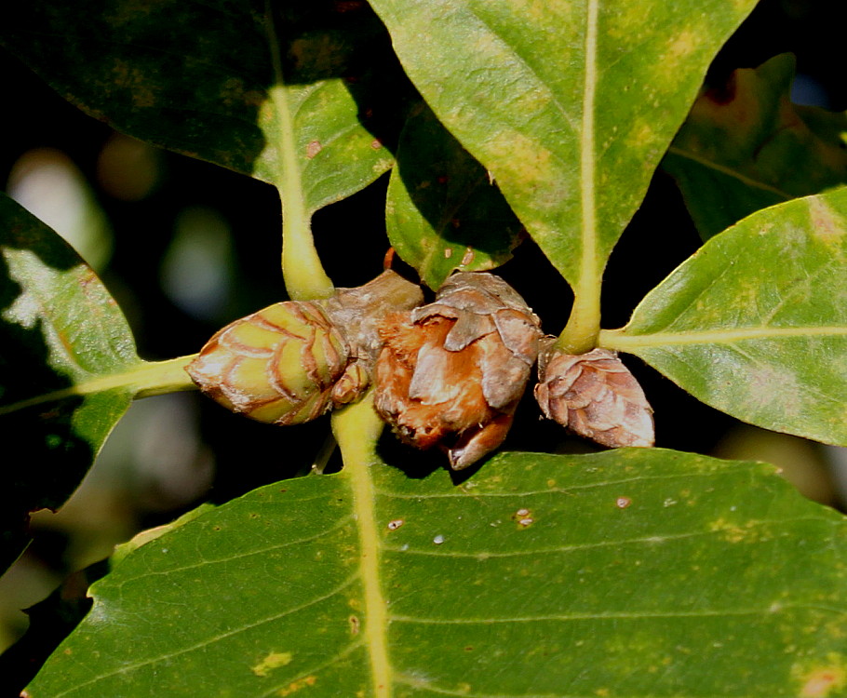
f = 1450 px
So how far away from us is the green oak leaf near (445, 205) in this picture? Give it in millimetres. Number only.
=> 92
